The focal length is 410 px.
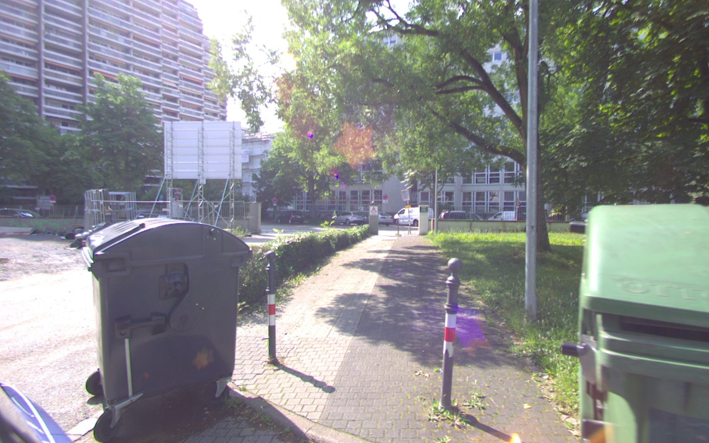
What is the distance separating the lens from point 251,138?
81.2 feet

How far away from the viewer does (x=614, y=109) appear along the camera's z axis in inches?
160

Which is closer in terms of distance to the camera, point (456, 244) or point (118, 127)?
point (456, 244)

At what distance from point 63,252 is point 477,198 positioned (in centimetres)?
4674

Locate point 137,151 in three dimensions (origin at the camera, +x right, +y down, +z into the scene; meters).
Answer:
(-14.97, -4.67, 28.25)

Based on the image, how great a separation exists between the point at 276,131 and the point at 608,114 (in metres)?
5.07

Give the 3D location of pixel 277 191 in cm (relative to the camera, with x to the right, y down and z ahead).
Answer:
(-953, -364, 5051)

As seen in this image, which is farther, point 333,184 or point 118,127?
point 333,184

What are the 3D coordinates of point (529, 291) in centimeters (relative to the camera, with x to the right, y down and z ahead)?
(315, 122, 730)

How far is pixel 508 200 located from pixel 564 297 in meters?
48.3

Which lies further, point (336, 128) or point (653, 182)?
point (653, 182)

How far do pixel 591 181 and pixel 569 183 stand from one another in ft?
20.7

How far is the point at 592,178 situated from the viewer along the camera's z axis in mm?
15234

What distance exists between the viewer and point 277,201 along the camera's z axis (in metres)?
48.3

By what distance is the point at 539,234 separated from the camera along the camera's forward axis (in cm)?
2328

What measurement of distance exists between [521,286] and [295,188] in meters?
36.6

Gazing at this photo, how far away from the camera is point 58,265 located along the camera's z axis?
13.4m

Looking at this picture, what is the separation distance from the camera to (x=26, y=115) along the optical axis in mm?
34914

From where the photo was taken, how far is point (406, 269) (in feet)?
34.8

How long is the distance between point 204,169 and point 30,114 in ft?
71.2

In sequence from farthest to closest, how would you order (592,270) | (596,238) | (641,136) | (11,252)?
(596,238), (11,252), (641,136), (592,270)

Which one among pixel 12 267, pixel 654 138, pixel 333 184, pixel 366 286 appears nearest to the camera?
pixel 366 286

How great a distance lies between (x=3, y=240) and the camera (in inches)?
913
